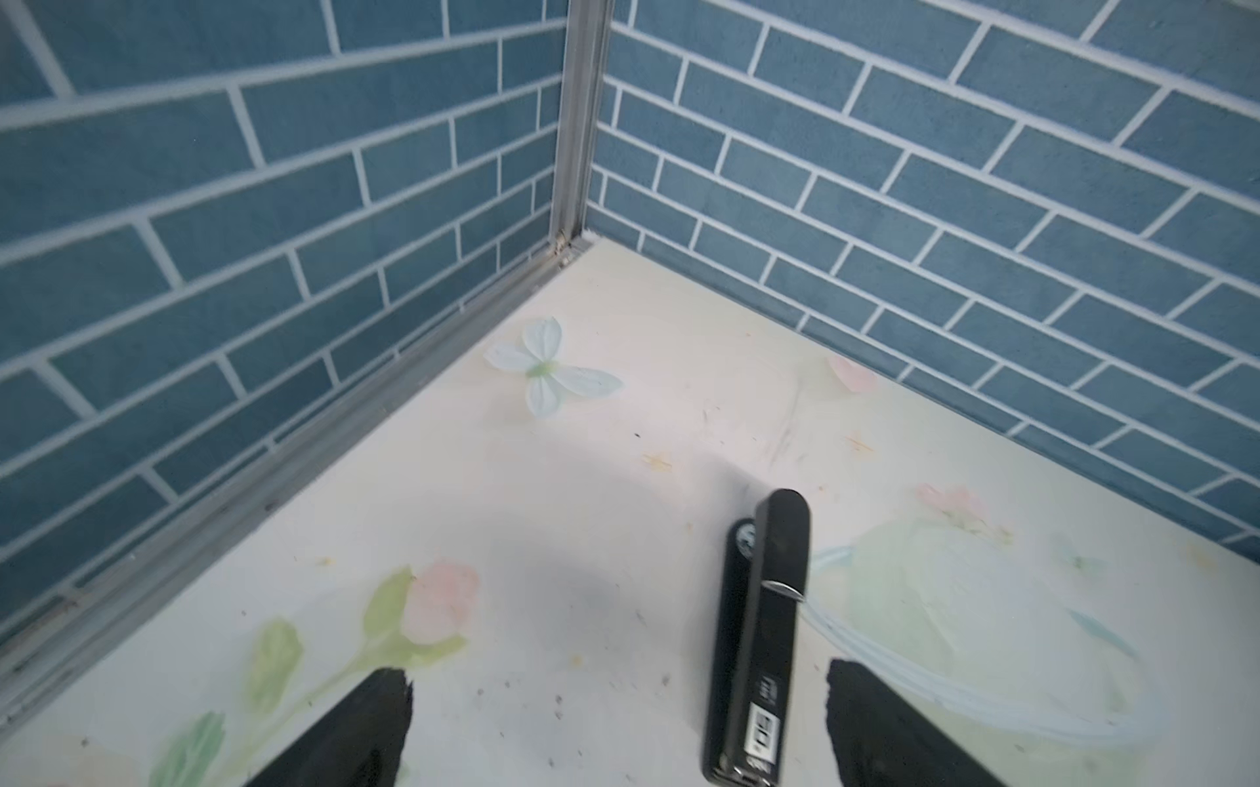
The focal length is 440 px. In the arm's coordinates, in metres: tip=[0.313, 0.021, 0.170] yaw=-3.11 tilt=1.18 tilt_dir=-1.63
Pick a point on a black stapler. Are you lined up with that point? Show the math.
Black stapler: at (768, 542)
Going straight down, the gripper lands at: (542, 746)
Offset right in the image ≈ 0.113 m
Offset up in the image ≈ 0.087 m
Image right, in the arm's axes = (cos(yaw), sin(yaw)) = (cos(-3.11), sin(-3.11)) = (-1.000, -0.032)
Image up, in the arm's axes = (-sin(yaw), cos(yaw)) = (0.032, -1.000)
Move = offset right × image right + offset up × image up = 0.113 × (-1.000, -0.032) + 0.087 × (0.032, -1.000) = (-0.110, -0.091) m
New position = tip + move = (0.313, 0.021) + (-0.110, -0.091) = (0.203, -0.070) m
Distance to move = √((-0.110)² + (-0.091)²) = 0.143 m
Lined up (within 0.02 m)? 0.143 ≥ 0.02, so no
